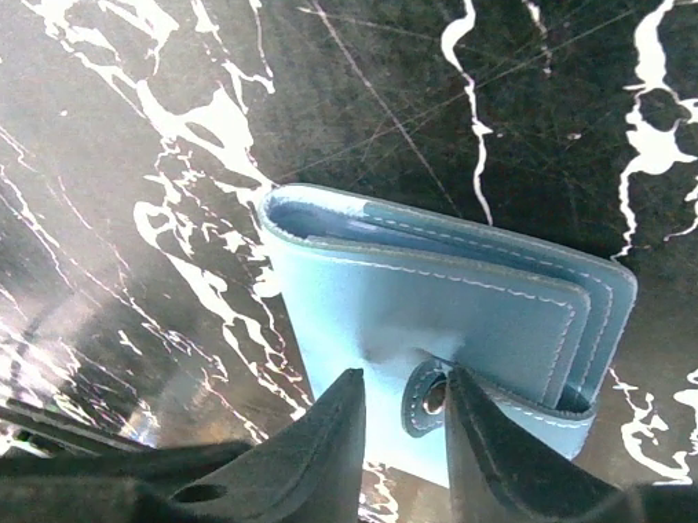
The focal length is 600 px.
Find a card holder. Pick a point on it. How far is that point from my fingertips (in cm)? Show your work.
Where the fingertips would meet: at (403, 378), depth ≈ 14.9 cm
Card holder: at (424, 292), depth ≈ 12.5 cm
Forward = object depth − fingertip depth = 12.5 − 14.9 = -2.4 cm
Right of the fingertips ≈ 0.5 cm
Down from the fingertips ≈ -2.1 cm
Distance = √(forward² + right² + down²) = √((-2.4)² + 0.5² + (-2.1)²) = 3.2 cm
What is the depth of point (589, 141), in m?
0.10
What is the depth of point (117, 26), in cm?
11.8
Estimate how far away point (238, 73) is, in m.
0.12
